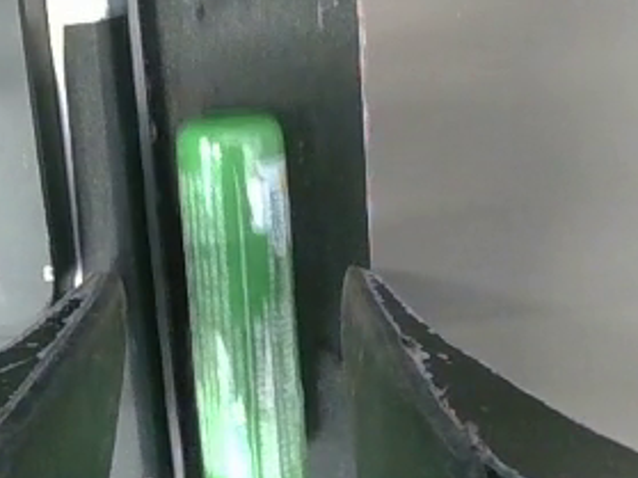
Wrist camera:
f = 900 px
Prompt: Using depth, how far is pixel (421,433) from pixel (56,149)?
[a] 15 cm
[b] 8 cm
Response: [b] 8 cm

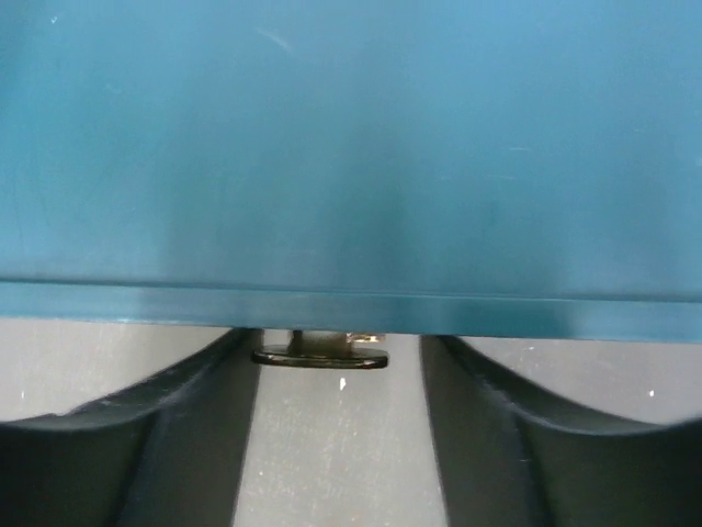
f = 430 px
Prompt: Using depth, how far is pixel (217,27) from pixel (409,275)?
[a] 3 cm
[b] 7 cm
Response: [b] 7 cm

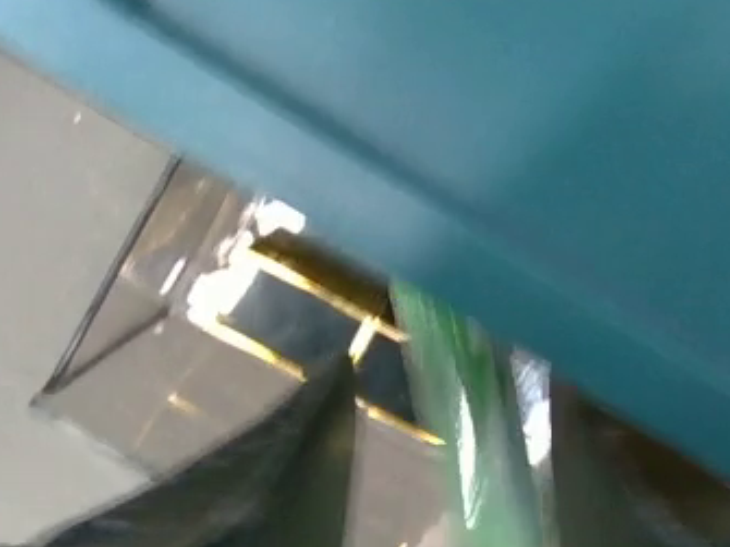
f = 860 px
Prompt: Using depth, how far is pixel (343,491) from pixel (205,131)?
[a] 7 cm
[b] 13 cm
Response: [a] 7 cm

